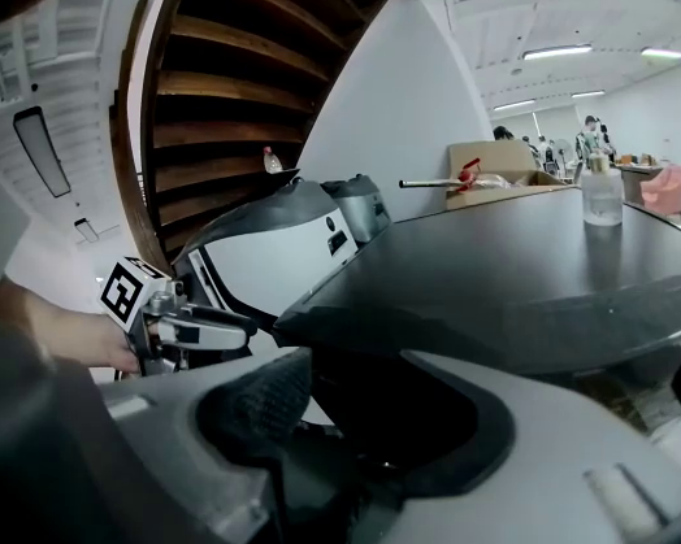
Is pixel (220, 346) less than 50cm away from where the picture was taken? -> Yes.
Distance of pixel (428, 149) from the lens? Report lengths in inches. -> 47.3in.
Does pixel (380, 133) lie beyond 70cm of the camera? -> Yes.
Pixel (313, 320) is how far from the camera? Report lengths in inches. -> 8.4in.
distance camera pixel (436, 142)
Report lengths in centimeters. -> 114.7cm.
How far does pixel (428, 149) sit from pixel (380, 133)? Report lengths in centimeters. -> 39.3cm.
